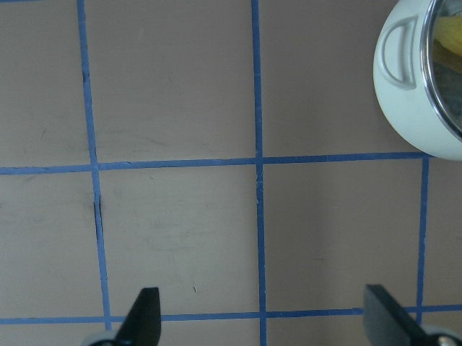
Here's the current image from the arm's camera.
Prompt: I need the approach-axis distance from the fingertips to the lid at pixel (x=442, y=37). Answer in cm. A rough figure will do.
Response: 25 centimeters

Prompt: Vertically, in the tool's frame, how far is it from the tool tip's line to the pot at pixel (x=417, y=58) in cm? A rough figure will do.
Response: Up by 16 centimeters

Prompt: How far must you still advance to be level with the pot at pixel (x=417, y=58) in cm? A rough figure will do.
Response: 20 centimeters

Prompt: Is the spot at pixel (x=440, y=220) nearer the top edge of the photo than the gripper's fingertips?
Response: Yes

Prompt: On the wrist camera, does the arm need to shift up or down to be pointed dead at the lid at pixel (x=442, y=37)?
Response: Up

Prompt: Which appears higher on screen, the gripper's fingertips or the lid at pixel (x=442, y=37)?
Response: The lid at pixel (x=442, y=37)

